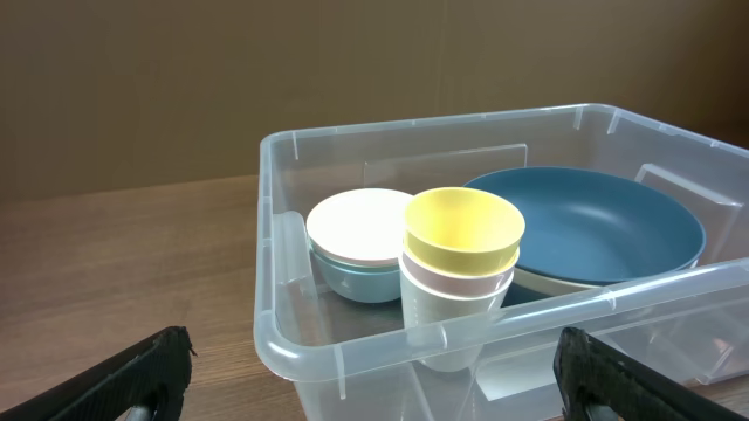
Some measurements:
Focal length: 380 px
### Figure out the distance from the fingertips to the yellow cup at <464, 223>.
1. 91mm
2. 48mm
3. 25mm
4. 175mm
4

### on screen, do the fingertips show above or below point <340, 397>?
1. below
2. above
2

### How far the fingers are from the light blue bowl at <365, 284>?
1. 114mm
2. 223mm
2

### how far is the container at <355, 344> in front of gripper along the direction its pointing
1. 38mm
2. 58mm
1

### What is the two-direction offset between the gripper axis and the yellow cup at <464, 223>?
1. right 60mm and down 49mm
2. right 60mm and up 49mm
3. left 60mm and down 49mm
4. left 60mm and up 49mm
1

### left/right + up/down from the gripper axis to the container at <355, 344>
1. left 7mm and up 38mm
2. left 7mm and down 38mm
2

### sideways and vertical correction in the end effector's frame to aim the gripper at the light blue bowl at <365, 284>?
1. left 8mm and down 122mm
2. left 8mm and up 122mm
1

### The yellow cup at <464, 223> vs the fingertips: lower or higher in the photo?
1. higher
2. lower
1

